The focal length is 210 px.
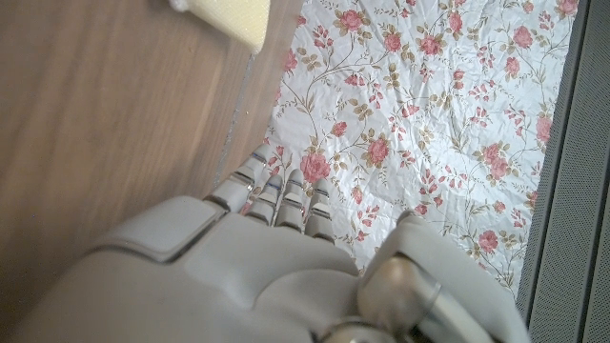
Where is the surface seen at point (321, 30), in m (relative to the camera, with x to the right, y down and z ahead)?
(0.034, -0.363, 0.561)

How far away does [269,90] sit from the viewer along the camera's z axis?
42.1cm

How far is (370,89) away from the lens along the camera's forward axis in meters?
0.57

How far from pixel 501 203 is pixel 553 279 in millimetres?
907

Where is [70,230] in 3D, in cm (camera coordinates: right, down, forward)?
(-10.3, 2.0, 9.1)

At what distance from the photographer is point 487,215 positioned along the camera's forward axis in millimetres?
608

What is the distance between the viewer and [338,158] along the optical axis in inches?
22.07

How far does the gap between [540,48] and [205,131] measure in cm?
98.3

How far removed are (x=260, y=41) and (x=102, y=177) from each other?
14.5 cm

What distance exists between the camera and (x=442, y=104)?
1.981 ft

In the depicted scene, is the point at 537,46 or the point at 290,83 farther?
the point at 537,46

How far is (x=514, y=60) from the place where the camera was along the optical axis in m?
0.64

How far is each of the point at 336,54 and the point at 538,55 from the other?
63.3 centimetres

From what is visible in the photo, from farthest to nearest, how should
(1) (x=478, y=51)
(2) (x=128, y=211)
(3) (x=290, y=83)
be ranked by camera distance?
(1) (x=478, y=51) > (3) (x=290, y=83) > (2) (x=128, y=211)

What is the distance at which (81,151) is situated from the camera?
0.09 meters

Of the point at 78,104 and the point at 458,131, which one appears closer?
the point at 78,104

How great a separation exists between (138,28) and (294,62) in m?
0.50

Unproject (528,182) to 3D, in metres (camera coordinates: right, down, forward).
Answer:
(0.660, 0.009, 0.635)

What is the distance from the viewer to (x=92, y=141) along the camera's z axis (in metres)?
0.09

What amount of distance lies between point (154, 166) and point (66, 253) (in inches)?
2.27

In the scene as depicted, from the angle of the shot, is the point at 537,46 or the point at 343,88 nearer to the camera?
the point at 343,88

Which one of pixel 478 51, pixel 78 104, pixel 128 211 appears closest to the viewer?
pixel 78 104

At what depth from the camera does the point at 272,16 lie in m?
0.30
